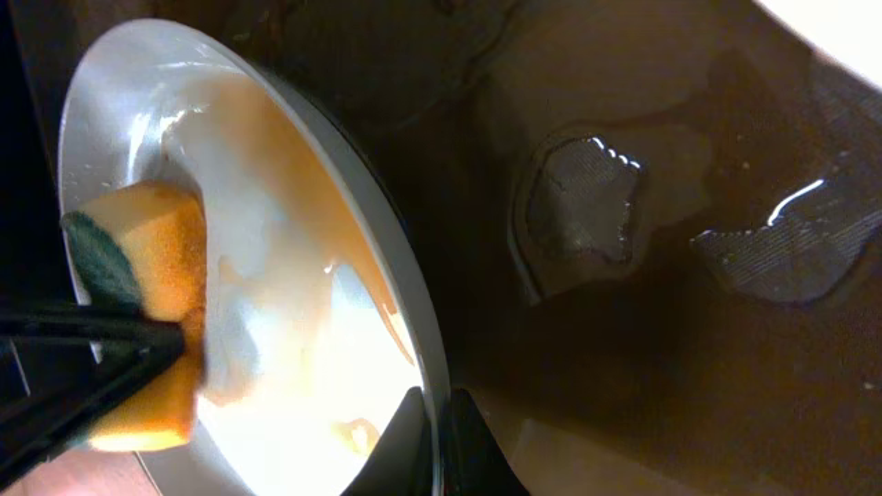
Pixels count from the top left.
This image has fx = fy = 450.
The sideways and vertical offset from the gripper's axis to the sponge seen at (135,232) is four inches left and zero inches up.
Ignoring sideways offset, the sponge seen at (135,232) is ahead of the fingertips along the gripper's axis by three inches.
